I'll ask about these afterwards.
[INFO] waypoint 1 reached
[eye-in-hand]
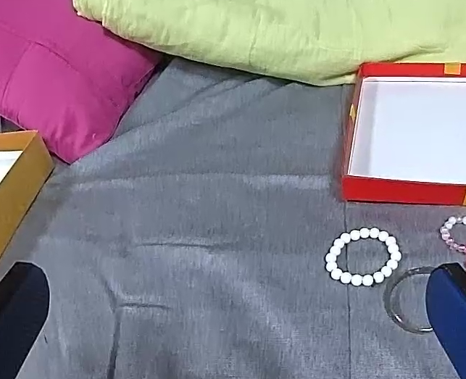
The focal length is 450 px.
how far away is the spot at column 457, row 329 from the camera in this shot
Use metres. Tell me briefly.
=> 0.092 m, roughly.
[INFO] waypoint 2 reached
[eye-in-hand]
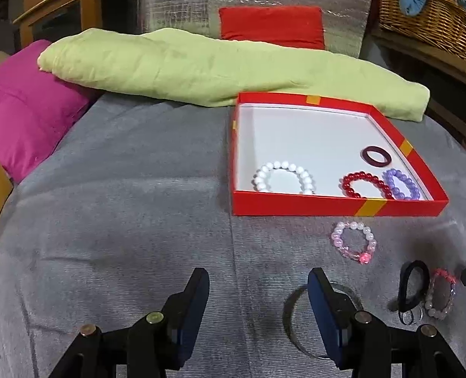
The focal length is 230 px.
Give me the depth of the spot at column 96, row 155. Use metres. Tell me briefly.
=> 0.301 m.
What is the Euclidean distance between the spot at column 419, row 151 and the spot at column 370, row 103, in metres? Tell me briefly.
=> Roughly 0.140 m.
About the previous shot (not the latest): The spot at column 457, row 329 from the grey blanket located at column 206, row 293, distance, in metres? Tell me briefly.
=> 0.301 m
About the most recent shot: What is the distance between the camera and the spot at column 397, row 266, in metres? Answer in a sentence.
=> Its depth is about 0.166 m.
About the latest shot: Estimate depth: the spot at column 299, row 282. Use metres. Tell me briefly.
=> 0.165 m, roughly.
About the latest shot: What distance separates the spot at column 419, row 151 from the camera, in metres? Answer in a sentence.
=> It's 0.337 m away.
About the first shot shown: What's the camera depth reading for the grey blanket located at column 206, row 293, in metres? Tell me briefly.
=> Estimated at 0.379 m.
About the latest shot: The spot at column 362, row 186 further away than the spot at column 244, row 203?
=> Yes
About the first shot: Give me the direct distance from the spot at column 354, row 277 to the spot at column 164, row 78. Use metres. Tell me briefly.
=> approx 0.455 m
